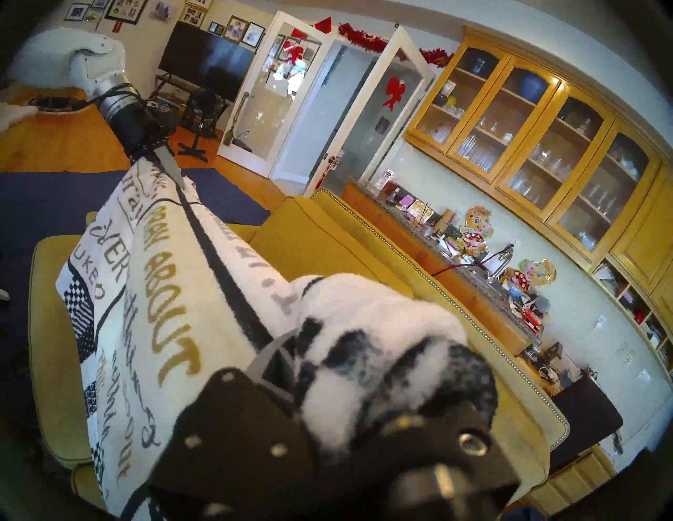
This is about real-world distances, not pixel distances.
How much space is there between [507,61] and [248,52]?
360.0 centimetres

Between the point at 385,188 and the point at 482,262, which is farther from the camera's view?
the point at 385,188

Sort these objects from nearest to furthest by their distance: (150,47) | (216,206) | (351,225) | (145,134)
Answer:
(145,134) → (351,225) → (216,206) → (150,47)

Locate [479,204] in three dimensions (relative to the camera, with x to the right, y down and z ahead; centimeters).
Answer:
(123.2, -44.7, 204.0)

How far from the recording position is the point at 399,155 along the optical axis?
246.3 centimetres

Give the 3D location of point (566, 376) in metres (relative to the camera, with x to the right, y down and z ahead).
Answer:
(1.583, 0.798, 1.400)

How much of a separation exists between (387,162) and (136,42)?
173.55 inches

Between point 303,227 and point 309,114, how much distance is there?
301.1 centimetres

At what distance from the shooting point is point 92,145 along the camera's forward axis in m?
2.062

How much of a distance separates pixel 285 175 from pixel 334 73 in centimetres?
150.9

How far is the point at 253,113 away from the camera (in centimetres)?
330.1

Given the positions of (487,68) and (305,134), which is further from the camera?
(305,134)

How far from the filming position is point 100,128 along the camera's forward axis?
93.73 inches

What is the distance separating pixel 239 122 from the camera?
132.44 inches

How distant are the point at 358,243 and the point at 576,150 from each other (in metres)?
1.707

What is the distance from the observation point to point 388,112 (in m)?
2.314

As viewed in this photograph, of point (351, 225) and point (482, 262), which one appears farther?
point (482, 262)

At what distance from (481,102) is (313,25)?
2725mm

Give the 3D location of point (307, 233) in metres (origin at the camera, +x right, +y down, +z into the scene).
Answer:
(-0.092, -0.091, 0.956)

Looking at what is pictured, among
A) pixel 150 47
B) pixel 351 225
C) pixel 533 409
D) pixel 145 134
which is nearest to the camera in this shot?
pixel 145 134

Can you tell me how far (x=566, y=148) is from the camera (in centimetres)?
141.2

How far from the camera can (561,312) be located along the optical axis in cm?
166.5

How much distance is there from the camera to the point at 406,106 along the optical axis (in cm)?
223.2
